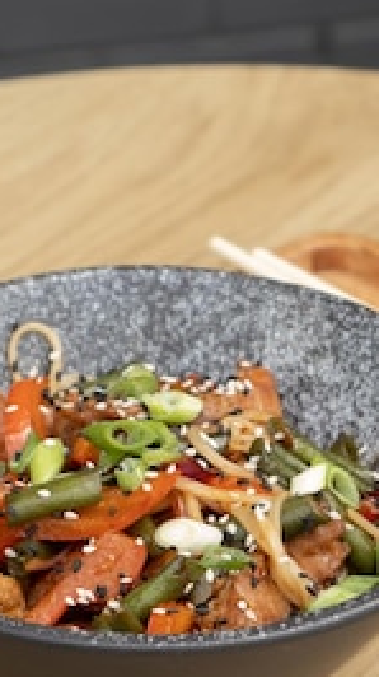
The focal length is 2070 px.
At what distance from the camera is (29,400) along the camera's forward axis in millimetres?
1042

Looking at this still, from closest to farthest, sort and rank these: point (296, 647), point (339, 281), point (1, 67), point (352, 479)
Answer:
point (296, 647) → point (352, 479) → point (339, 281) → point (1, 67)

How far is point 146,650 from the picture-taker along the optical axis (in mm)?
823

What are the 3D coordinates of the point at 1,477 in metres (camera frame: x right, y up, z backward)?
(-0.09, -0.07, -1.00)

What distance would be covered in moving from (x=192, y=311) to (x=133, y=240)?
330 millimetres

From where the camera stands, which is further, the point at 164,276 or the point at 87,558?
the point at 164,276

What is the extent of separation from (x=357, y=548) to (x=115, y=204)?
1.91ft

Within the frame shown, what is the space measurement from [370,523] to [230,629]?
16cm

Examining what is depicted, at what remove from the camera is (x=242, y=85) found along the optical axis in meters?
1.71

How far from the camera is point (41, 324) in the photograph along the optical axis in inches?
43.9

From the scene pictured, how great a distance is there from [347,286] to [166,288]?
0.26m

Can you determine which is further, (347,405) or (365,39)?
(365,39)

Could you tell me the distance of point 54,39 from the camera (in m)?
2.61

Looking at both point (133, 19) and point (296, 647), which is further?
point (133, 19)

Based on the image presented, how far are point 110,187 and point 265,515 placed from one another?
0.62 metres

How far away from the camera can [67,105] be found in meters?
1.67

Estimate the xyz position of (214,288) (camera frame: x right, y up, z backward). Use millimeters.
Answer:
(14, 27, -1128)

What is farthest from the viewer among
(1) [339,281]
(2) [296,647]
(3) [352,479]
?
(1) [339,281]

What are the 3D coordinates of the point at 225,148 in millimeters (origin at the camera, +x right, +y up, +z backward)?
(28, 146, -1596)

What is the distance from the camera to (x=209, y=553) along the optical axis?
36.8 inches

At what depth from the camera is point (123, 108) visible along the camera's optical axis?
1.67m

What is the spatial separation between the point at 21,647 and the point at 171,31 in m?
1.89

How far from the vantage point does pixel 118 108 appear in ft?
5.47
